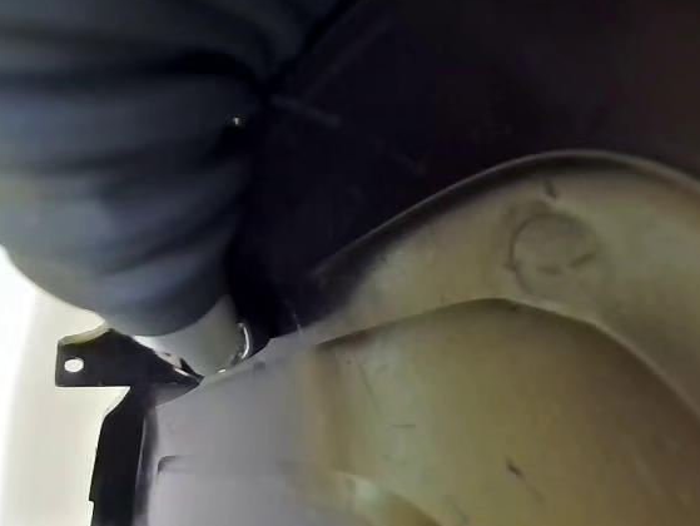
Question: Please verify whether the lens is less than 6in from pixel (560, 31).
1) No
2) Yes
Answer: 2)

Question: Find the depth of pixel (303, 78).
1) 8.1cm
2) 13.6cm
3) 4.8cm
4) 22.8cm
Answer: 1)

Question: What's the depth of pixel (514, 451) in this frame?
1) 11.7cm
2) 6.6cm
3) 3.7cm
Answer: 2)

